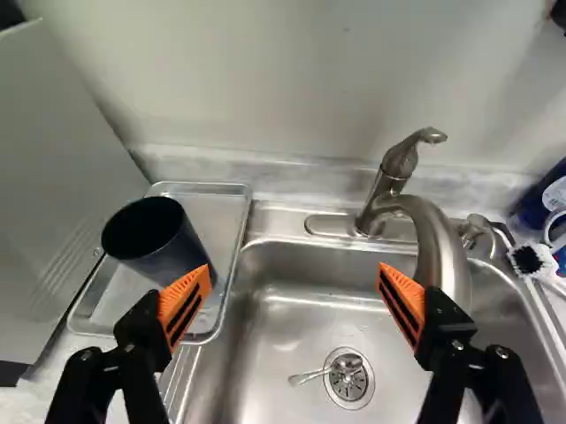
Operator: how much further is the point at (303,333) than the dark cup at (172,243) from the cam
(in mm)
Robot: 284mm.
Operator: Not the pixel distance, the real one: how far is the dark cup at (172,243) from the drain at (356,396) (mm)?
Robot: 498mm.
Operator: Depth estimate for the point at (355,200), please. (in mm)
Robot: 488mm.
Operator: Judging by depth only, is the drain at (356,396) nearer to the viewer than the point at (237,42)?
Robot: Nope.
Operator: which one is more distant the point at (198,27) or the point at (479,228)
Robot: The point at (479,228).
